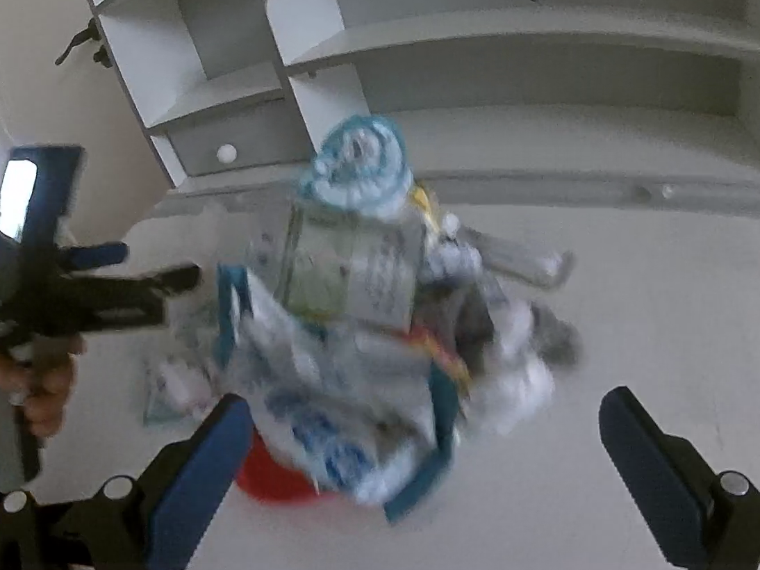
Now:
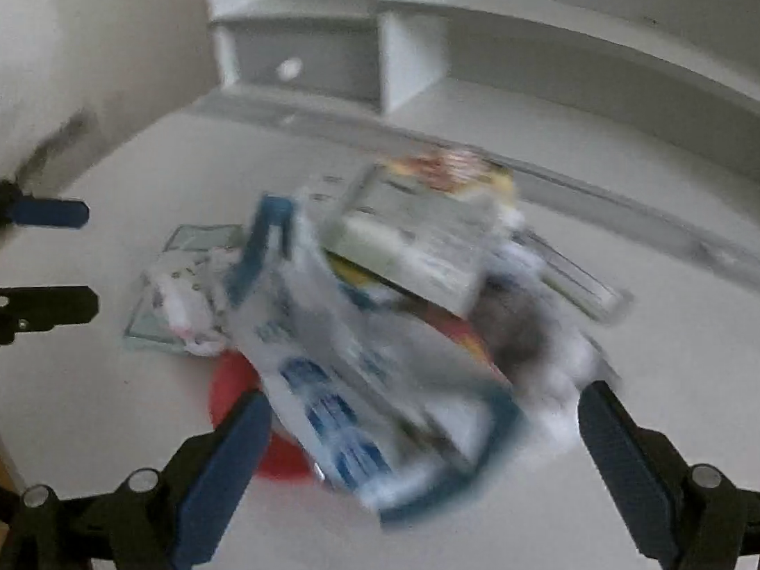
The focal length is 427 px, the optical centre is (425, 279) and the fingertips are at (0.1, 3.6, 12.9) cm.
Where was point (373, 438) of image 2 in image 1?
[353, 442]
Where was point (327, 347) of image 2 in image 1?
[296, 376]
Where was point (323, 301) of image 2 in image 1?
[279, 339]
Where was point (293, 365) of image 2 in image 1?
[276, 400]
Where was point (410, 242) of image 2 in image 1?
[346, 274]
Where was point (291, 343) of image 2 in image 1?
[270, 383]
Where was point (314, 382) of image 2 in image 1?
[295, 409]
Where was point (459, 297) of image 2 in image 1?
[401, 308]
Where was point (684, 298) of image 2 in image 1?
[631, 241]
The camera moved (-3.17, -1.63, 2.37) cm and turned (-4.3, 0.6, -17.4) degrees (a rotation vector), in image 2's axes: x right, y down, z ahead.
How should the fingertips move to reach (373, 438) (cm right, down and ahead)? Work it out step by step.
Match in image 1: (353, 442)
Lens distortion: too large to triangulate
Estimated depth ≈ 15.2 cm
Right of the camera ≈ -2.0 cm
Down from the camera ≈ 6.0 cm
From the fingertips = (right, down, depth) - fingertips = (-2.0, 6.0, 15.2) - (0.1, 3.6, 12.9) = (-2.1, 2.4, 2.3) cm
Would the fingertips close on that exact spot? no
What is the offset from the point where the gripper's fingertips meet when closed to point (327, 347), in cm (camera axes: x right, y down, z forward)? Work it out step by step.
Match in image 1: (296, 376)
Lens distortion: too large to triangulate
Estimated depth ≈ 15.7 cm
Right of the camera = (x - centre x) × depth / focal length = (327 - 425) × 15.7 / 427 = -3.6 cm
Down from the camera = (y - centre y) × depth / focal length = (347 - 279) × 15.7 / 427 = 2.5 cm
From the fingertips = (right, down, depth) - fingertips = (-3.6, 2.5, 15.7) - (0.1, 3.6, 12.9) = (-3.7, -1.1, 2.8) cm
Would the fingertips close on that exact spot? no
